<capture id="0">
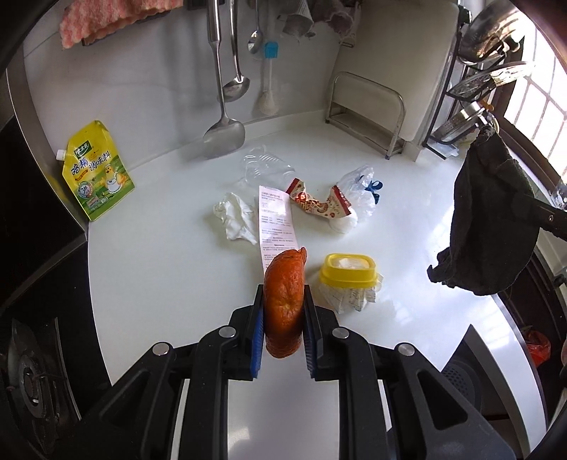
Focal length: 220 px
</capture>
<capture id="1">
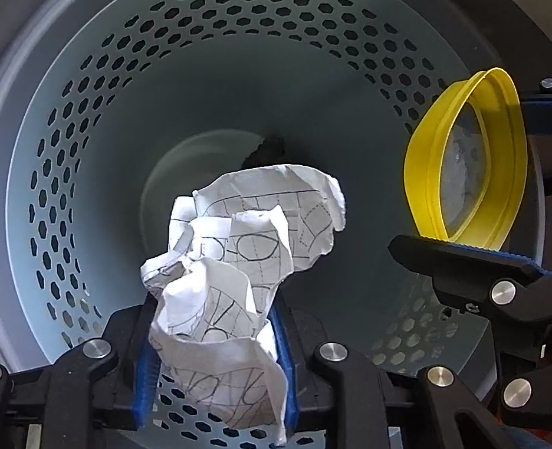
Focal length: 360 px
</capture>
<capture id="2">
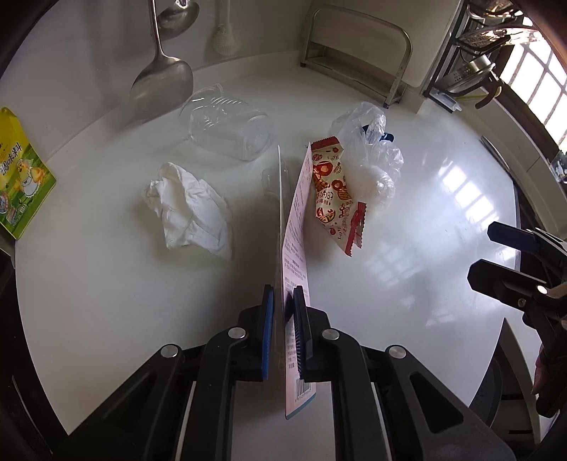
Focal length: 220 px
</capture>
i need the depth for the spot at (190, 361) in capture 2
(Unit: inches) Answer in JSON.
{"estimate_in": 2.7}
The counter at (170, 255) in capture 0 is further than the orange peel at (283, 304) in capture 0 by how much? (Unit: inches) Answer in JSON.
{"estimate_in": 7.5}
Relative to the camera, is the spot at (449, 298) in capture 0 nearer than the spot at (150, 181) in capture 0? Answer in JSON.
{"estimate": true}
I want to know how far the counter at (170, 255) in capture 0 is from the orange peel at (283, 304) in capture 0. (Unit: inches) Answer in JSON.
{"estimate_in": 10.0}
